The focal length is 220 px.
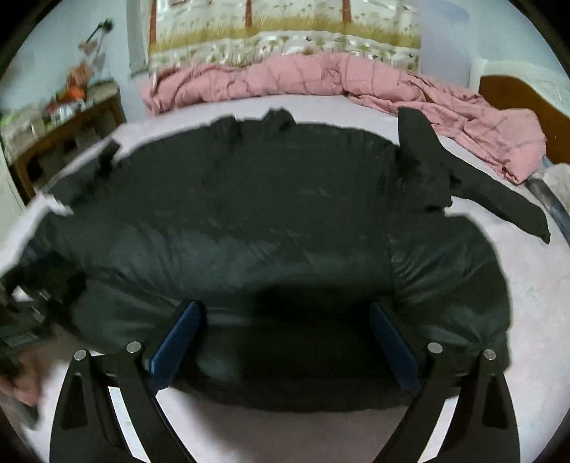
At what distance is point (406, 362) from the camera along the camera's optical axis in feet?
0.216

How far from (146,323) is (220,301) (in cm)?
6.1

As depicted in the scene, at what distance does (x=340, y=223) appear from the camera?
0.193 meters

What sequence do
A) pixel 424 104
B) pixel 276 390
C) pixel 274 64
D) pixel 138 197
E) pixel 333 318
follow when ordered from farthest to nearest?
pixel 274 64
pixel 424 104
pixel 138 197
pixel 333 318
pixel 276 390

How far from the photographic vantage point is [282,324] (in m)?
0.130

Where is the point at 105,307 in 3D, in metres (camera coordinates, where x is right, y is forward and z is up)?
(-0.148, 0.131, -0.056)

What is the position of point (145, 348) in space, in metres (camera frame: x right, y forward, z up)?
(-0.053, 0.065, -0.042)

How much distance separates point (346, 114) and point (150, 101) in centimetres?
83.4

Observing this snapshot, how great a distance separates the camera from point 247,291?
14.5 centimetres

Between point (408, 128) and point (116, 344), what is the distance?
0.424m

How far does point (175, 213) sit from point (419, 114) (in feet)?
1.293

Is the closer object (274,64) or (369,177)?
(369,177)

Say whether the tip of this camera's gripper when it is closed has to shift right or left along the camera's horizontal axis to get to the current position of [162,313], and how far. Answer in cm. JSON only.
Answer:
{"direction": "left", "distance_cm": 9.0}

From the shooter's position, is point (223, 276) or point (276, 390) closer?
point (276, 390)

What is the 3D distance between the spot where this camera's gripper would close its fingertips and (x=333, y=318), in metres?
0.034

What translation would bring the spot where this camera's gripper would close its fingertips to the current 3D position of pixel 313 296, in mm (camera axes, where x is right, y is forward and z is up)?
(18, 10, 0)

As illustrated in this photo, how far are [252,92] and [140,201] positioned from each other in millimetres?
765

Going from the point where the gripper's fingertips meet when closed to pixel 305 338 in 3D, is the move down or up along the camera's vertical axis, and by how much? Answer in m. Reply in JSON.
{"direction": "down", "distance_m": 0.022}

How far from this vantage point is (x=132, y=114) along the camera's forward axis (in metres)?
1.142

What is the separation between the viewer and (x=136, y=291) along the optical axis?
148mm

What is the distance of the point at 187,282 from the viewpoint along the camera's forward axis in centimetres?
15.1

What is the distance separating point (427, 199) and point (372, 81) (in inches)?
28.39

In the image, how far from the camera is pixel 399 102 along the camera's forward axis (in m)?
0.552

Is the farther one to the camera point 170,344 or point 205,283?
point 205,283

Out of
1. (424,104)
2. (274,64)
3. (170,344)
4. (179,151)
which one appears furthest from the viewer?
(274,64)

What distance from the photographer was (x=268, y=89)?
29.51 inches

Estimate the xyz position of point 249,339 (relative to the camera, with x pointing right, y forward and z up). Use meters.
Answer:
(-0.020, 0.120, -0.059)
